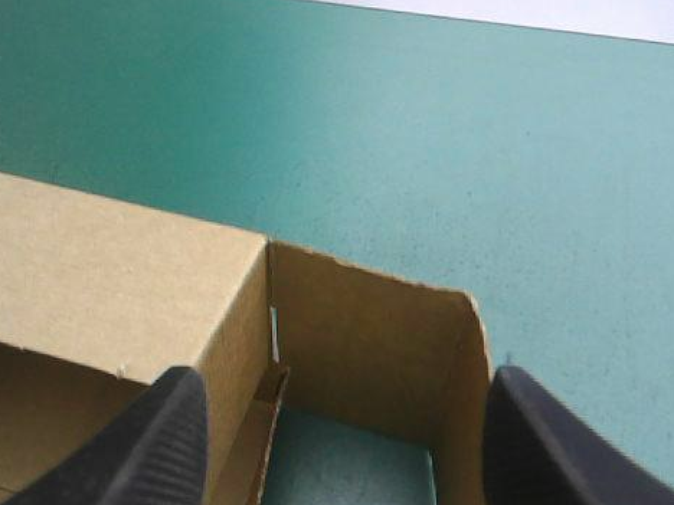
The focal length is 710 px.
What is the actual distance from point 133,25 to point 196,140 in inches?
6.54

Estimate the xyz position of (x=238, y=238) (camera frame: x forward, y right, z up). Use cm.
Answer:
(35.2, -4.9, 0.7)

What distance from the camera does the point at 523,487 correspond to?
0.331 ft

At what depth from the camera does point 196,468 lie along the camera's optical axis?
0.12 metres

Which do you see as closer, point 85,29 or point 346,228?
point 346,228

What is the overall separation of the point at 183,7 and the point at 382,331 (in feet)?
1.50

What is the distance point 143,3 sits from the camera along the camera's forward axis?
0.71 meters

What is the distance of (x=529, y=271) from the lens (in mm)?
549

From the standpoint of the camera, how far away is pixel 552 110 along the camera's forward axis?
0.64 m

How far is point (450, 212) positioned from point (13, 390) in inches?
13.74

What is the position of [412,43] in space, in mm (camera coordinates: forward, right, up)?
(682, 73, 202)

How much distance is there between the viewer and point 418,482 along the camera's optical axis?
0.47 metres

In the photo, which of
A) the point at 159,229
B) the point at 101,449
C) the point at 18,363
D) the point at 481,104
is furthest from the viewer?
the point at 481,104

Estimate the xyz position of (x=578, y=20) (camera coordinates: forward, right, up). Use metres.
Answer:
(1.559, 0.529, 0.510)

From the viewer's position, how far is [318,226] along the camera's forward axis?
1.870 ft

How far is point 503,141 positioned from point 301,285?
0.30 metres

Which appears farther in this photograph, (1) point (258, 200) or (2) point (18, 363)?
(1) point (258, 200)

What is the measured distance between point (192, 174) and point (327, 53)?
0.19 meters

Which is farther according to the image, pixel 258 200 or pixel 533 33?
pixel 533 33

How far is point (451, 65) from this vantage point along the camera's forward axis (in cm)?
66.5

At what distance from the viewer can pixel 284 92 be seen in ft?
2.13

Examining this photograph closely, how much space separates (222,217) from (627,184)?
33.5 cm

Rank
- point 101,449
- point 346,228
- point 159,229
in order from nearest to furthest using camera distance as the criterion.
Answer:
point 101,449, point 159,229, point 346,228
